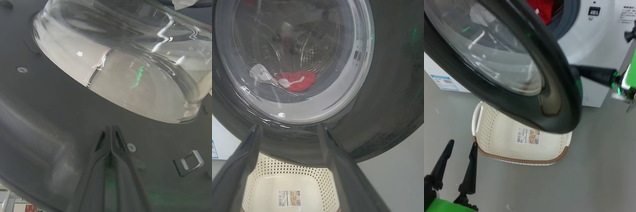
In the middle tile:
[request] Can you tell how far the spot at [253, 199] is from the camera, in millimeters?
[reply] 424 mm
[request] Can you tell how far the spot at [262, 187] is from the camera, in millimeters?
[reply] 470 mm
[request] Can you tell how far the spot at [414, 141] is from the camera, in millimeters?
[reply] 1073 mm
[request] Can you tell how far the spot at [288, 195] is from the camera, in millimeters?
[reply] 482 mm
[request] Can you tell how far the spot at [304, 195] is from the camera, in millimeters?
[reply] 501 mm
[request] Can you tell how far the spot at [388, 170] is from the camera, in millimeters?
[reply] 759 mm
